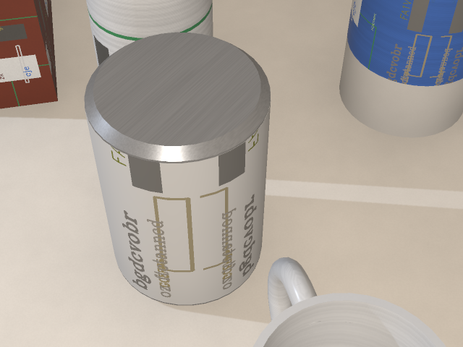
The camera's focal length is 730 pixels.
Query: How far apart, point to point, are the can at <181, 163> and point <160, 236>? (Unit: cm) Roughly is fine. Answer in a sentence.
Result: From the can at <181, 163> to point <160, 236> it is 5 centimetres.
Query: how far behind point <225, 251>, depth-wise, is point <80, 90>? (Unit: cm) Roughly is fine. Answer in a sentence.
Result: Depth-wise, point <80, 90> exceeds point <225, 251> by 13 centimetres.
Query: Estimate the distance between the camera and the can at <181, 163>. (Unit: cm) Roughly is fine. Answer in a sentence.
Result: The camera is separated from the can at <181, 163> by 27 centimetres.
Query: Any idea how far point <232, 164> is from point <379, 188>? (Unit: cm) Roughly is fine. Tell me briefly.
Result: Straight-line distance, point <232, 164> to point <379, 188>: 14 centimetres.
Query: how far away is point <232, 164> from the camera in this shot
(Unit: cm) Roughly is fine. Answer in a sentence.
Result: From the viewpoint of this photo, point <232, 164> is 28 centimetres away.
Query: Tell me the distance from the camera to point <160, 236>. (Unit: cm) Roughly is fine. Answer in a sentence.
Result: The distance from the camera to point <160, 236> comes out to 30 centimetres.
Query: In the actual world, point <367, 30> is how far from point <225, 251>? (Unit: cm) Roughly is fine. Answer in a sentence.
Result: The distance of point <367, 30> from point <225, 251> is about 15 centimetres.
